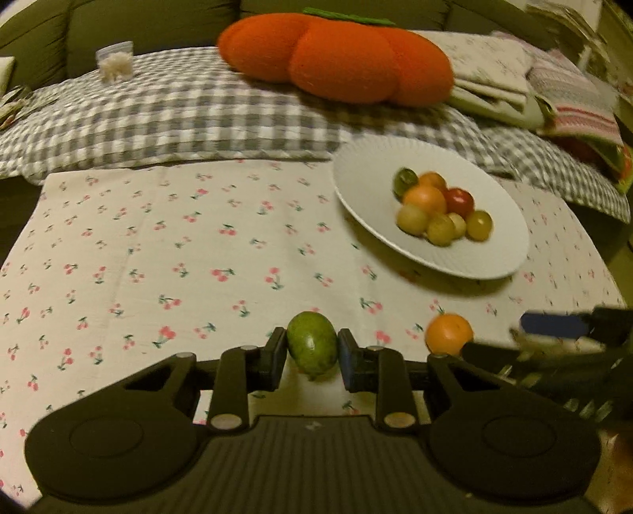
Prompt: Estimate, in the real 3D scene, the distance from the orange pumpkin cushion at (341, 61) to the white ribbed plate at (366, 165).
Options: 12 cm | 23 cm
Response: 12 cm

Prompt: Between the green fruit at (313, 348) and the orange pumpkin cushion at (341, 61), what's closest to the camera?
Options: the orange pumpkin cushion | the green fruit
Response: the green fruit

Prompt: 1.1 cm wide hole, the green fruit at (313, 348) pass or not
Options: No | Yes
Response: No

